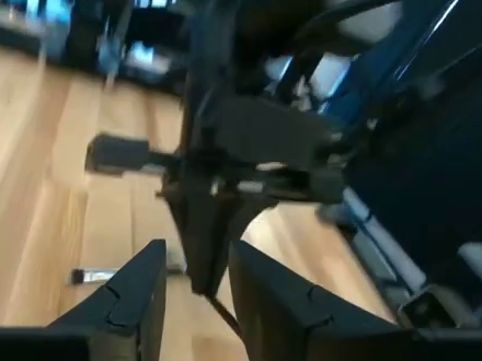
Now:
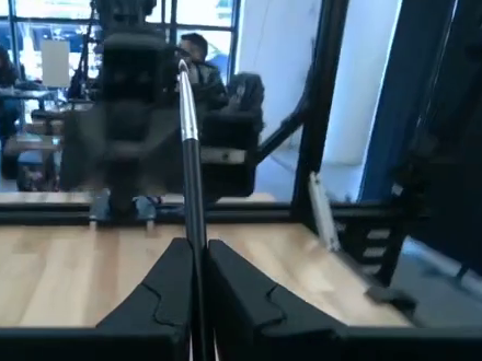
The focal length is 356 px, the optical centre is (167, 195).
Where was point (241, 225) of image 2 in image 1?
hidden
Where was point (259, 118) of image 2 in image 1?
moved
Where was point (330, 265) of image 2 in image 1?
hidden
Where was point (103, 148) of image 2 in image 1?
moved
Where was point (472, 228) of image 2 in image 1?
[397, 185]
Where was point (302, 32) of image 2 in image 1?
out of view
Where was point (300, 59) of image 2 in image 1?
out of view
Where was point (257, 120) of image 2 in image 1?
moved
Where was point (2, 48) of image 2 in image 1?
out of view
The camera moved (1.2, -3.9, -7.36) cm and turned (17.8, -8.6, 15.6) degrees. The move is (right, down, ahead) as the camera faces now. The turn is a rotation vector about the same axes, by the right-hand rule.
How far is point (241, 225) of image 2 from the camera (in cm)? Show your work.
In image 1: hidden, so can't triangulate
Depth by eye ≈ 70.1 cm
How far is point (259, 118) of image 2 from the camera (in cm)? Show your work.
In image 1: it moved, so can't triangulate
Depth by eye ≈ 24.1 cm
